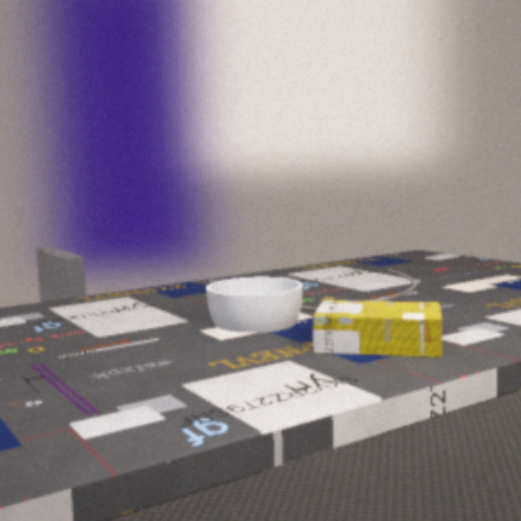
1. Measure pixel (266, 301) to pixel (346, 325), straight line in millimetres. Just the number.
111
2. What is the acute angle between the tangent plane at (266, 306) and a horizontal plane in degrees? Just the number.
86
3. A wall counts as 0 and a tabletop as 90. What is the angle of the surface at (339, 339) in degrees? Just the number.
0
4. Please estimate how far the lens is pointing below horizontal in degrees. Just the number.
9
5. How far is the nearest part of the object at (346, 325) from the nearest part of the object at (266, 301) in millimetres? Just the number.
39
